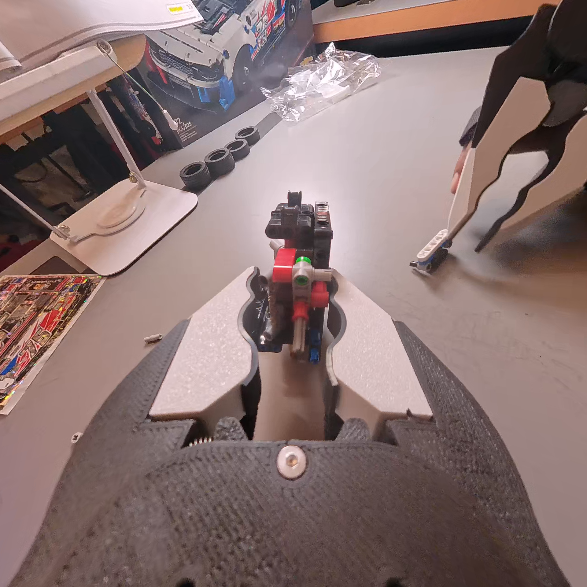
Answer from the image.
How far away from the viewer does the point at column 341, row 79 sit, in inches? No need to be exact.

18 inches.

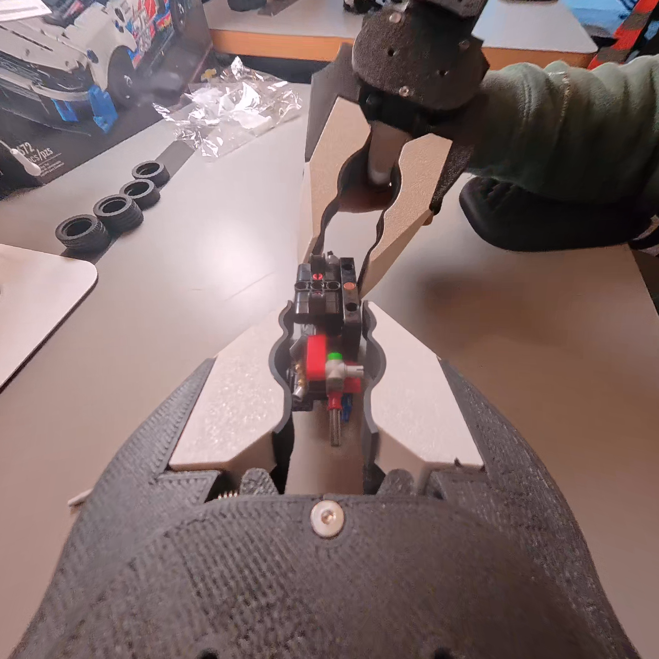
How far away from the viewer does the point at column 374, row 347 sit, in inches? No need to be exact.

4 inches.

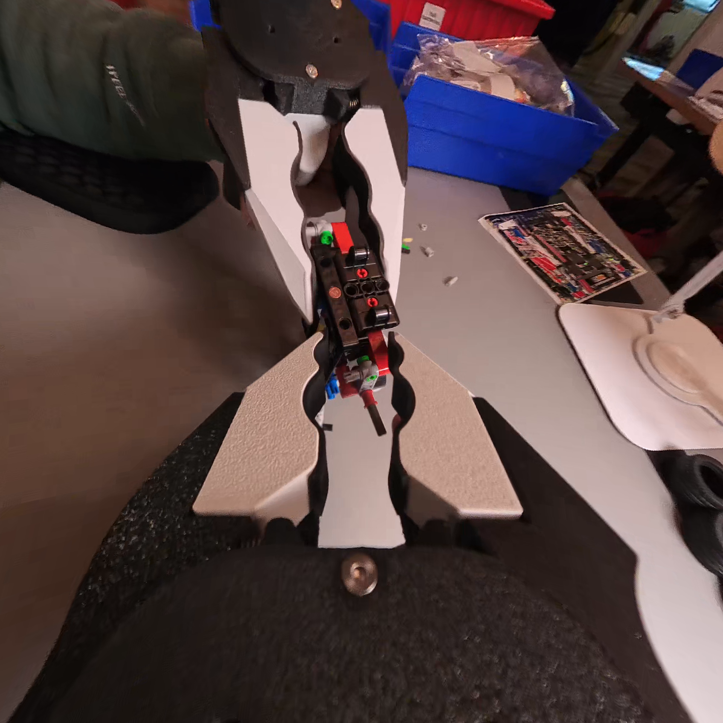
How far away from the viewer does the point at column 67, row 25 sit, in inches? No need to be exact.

9 inches.

